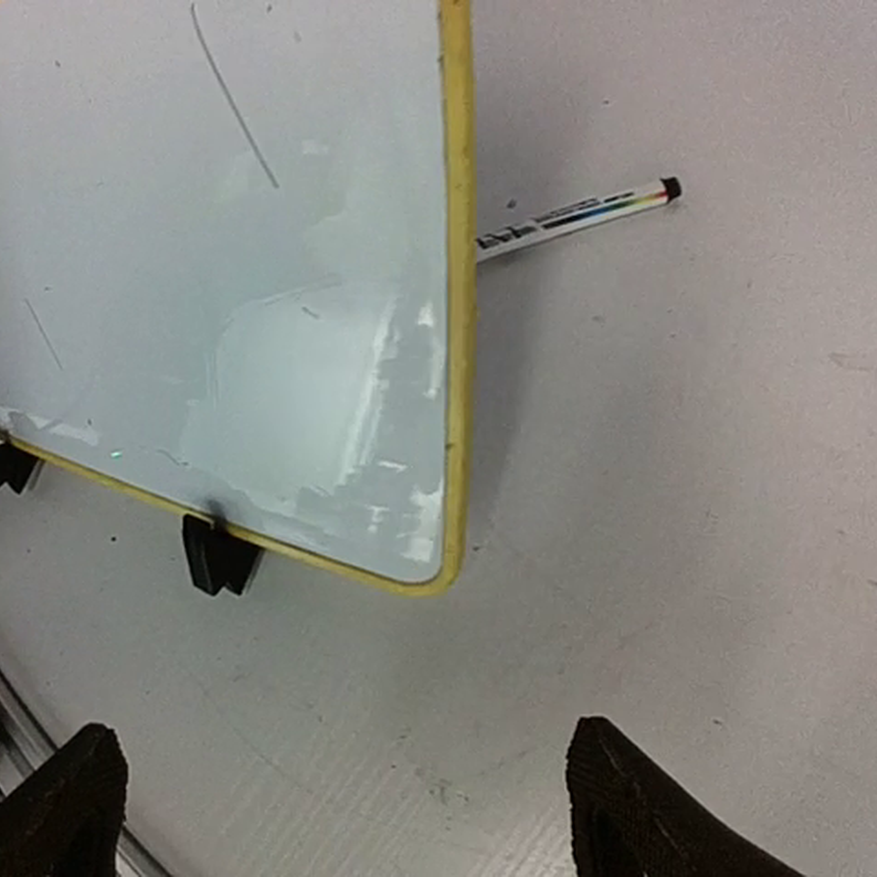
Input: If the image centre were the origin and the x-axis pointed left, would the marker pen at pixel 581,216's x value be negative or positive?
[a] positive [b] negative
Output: [b] negative
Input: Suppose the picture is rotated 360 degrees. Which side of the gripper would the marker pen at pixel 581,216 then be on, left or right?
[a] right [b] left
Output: [a] right
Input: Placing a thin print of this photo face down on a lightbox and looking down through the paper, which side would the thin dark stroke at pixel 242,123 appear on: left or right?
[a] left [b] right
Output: [b] right
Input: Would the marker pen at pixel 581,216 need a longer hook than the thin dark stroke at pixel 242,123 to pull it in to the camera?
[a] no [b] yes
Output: [b] yes
